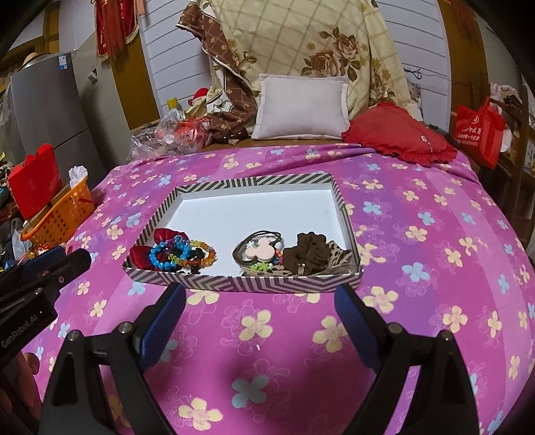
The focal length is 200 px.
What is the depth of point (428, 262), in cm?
21.5
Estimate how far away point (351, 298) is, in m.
0.092
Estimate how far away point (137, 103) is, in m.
1.027
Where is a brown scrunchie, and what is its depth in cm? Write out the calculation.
Location: (311, 254)
Edges: (283, 253), (330, 253)
Apparent span = 330 − 283 = 47 px
Physical span ≈ 5.6 cm
Depth = focal length × physical span ÷ apparent span = 200 × 5.6 ÷ 47 = 23.8 cm
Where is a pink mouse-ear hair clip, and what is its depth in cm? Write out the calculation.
Location: (257, 247)
Edges: (232, 253), (277, 243)
Apparent span = √((277 − 232)² + (253 − 243)²) = 46 px
Physical span ≈ 6.3 cm
Depth = focal length × physical span ÷ apparent span = 200 × 6.3 ÷ 46 = 27.4 cm
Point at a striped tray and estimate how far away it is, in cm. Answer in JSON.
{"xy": [314, 283], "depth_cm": 20.9}
